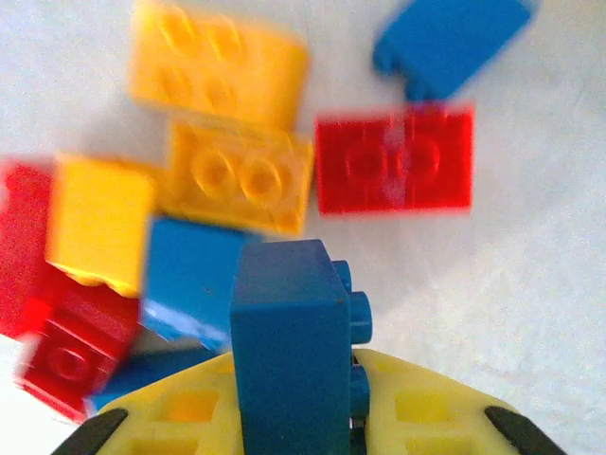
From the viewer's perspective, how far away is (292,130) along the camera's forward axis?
0.14 metres

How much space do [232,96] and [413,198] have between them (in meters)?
0.07

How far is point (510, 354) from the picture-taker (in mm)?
146

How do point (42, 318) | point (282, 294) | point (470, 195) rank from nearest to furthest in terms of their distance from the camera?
point (282, 294), point (470, 195), point (42, 318)

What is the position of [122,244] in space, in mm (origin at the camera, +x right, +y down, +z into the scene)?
(-57, 5, 121)

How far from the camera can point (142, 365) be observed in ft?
0.50

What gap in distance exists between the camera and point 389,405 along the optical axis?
6.4 cm

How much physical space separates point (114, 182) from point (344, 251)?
0.09 metres

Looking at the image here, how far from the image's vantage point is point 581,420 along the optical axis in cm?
14.8

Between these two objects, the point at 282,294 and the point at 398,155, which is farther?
the point at 398,155

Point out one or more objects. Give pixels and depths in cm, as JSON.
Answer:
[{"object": "small blue rectangular plastic brick", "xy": [289, 332], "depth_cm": 6.0}]

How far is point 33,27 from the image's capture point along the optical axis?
0.14 meters

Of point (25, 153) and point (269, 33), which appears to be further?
point (25, 153)

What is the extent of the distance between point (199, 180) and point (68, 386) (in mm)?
99

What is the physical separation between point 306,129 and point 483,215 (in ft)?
0.24

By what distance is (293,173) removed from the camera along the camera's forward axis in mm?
121

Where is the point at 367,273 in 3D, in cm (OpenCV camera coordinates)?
(2.7, 1.8, 14.6)

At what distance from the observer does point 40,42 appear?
143mm
